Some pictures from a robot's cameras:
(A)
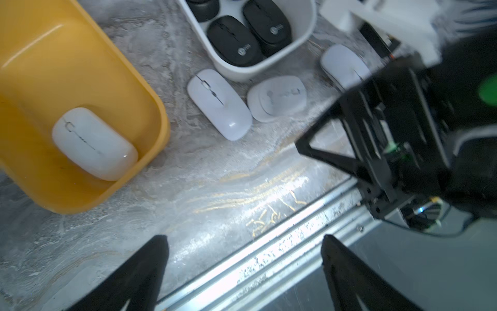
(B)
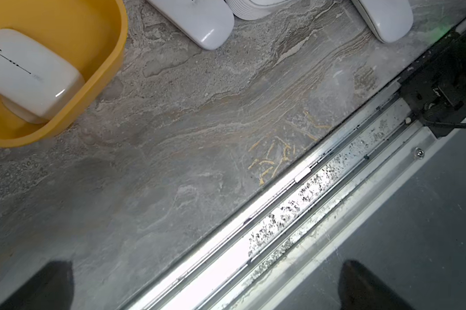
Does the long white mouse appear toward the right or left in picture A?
right
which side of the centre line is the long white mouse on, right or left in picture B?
left
